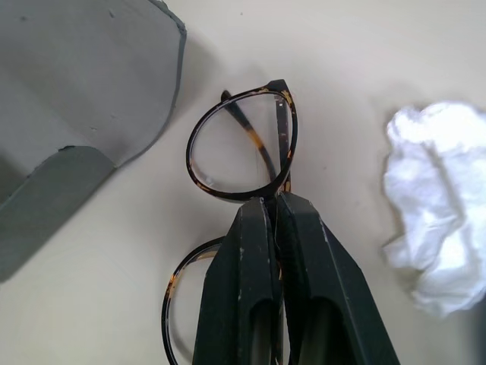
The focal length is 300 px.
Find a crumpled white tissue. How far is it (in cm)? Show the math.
Location: (437, 197)
Edges: (434, 103), (434, 315)
Size in pixels = 315 - 103 = 212 px
True size ≈ 10.4 cm
Depth = focal length * true size / size in pixels = 300 * 10.4 / 212 = 14.7 cm
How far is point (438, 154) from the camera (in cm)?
15.0
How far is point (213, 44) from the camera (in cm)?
15.5
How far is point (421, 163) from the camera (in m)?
0.148
